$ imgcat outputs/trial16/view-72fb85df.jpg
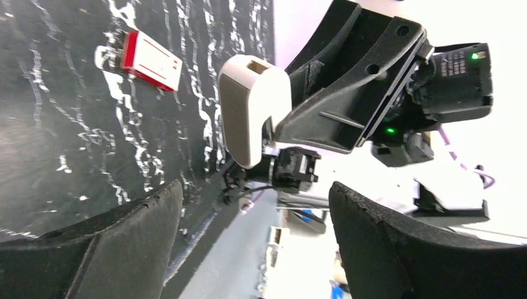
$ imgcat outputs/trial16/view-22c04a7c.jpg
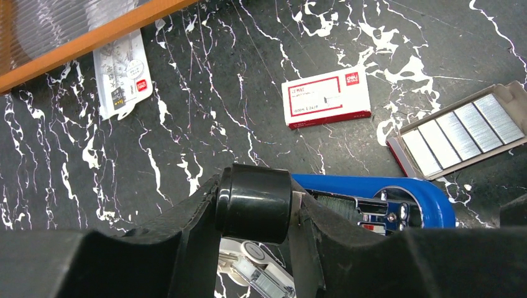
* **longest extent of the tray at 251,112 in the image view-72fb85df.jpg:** 0.060m
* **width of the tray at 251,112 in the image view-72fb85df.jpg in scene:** 0.041m
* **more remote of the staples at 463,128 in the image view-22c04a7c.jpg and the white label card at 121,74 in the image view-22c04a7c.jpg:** the white label card
